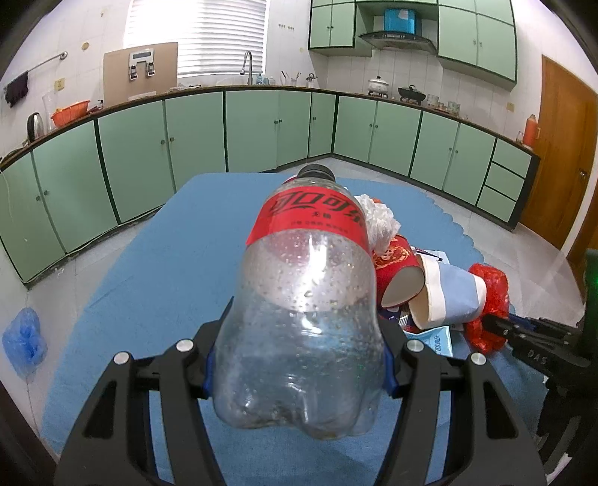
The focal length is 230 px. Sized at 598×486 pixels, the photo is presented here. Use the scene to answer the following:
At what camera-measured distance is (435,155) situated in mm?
1722

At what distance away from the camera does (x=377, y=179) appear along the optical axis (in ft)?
6.587

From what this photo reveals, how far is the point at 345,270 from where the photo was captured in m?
0.086

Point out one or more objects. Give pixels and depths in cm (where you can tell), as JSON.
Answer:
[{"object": "blue tabletop", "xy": [157, 269], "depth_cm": 25.3}, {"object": "clear bottle", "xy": [303, 299]}]

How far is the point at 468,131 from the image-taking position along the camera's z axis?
1396mm

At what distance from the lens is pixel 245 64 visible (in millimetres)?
1648

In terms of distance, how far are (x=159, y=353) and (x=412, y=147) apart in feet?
7.523

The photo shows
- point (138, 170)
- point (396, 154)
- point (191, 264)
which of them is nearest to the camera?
point (191, 264)

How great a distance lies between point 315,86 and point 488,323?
309.8 cm

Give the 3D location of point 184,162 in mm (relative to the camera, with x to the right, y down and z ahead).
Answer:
(-760, -533, 1329)

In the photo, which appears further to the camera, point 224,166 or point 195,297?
point 224,166

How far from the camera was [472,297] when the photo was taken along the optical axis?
6.44 inches

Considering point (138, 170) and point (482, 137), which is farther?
point (482, 137)

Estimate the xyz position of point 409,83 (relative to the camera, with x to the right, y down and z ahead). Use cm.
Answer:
(124.3, -180.4, 192.3)

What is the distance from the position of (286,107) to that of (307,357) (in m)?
2.031

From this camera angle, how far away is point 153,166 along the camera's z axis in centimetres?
117.0

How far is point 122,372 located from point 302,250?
82mm

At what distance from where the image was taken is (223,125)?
55.38 inches
